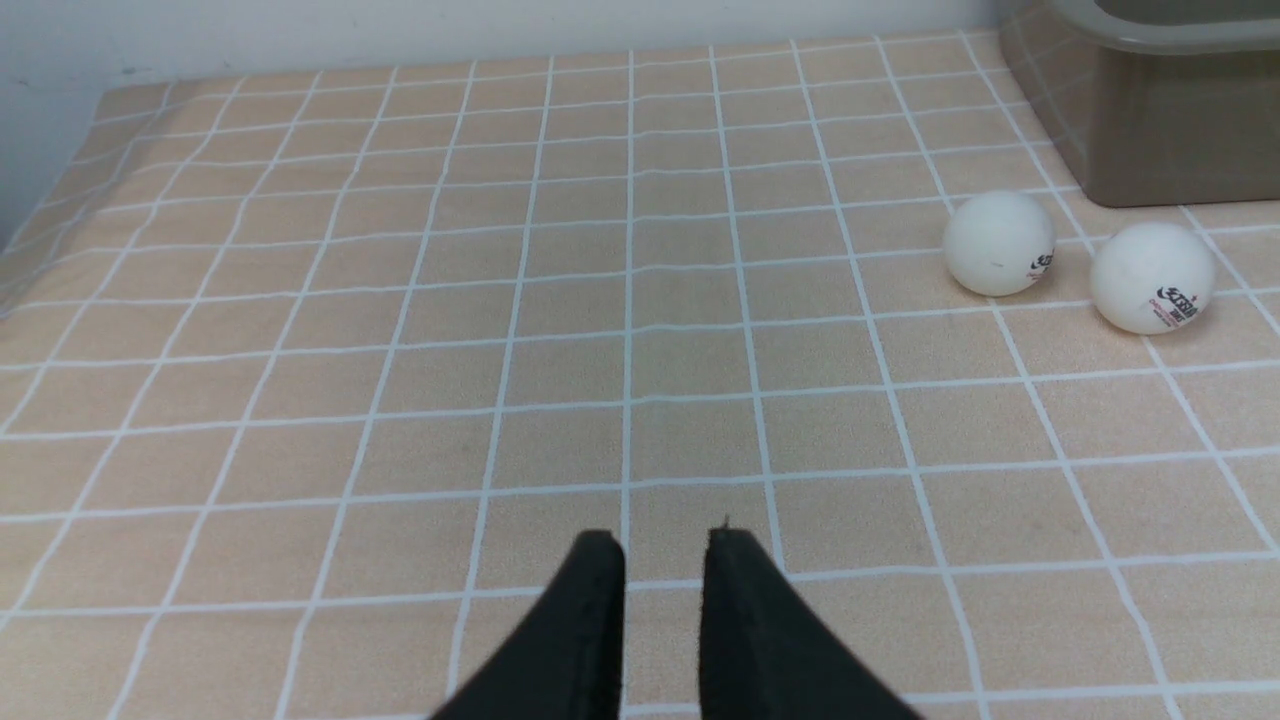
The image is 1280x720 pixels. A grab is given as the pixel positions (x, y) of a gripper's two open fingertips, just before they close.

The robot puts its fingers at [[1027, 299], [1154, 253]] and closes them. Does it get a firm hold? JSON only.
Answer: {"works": false, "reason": "slips"}

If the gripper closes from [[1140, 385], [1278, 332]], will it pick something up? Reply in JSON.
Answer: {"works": false, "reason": "misses"}

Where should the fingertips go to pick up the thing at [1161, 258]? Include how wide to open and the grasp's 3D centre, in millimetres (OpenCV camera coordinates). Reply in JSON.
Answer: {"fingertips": [[1084, 268], [1130, 355]], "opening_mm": 50, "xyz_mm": [170, -23, 335]}

